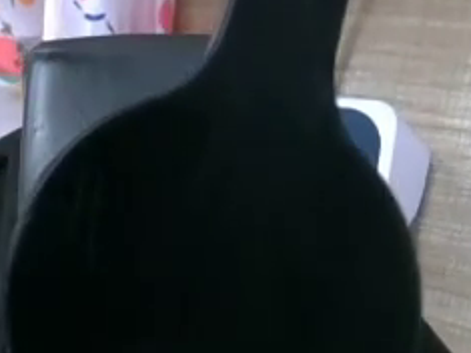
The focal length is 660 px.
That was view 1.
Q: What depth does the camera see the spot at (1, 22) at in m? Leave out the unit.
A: 0.295
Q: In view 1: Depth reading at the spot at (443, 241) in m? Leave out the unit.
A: 0.270
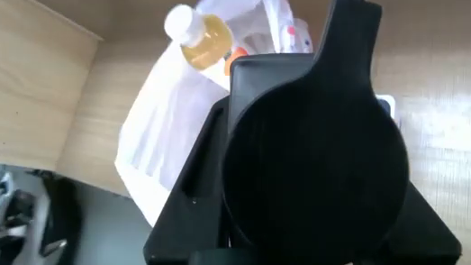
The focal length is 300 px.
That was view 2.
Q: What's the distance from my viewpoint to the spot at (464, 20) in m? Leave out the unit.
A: 0.326
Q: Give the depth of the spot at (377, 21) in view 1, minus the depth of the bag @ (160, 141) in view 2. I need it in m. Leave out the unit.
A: -0.178
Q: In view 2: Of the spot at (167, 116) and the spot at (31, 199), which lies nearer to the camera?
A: spot at (167, 116)
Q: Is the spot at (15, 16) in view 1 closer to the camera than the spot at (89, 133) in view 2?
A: Yes
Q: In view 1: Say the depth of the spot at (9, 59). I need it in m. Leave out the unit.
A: 0.318
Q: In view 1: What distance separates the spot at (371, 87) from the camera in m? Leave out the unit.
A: 0.291
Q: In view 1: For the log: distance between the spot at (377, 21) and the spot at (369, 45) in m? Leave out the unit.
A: 0.010
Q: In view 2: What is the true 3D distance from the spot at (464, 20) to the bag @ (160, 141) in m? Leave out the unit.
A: 0.441
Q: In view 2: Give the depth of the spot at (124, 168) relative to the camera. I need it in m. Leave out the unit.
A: 0.396
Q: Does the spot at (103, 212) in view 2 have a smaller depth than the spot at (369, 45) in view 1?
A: No
